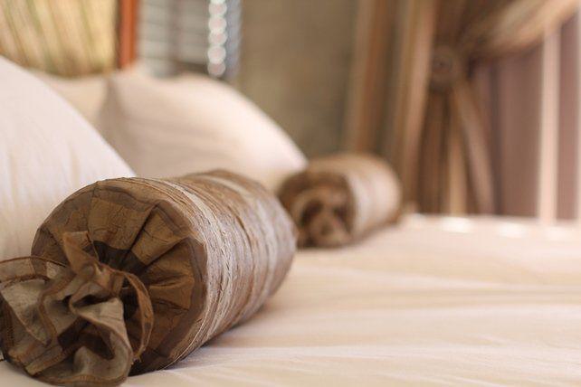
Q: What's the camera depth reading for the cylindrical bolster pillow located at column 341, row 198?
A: 2.43 meters
